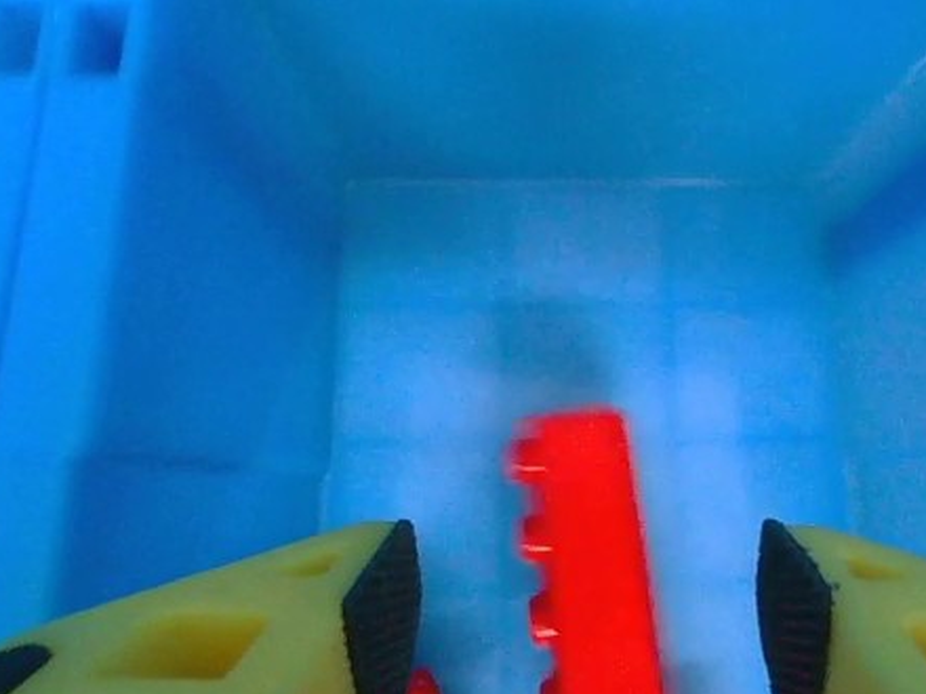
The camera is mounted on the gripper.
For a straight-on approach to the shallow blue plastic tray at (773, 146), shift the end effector 4 cm to the right and 1 cm up.
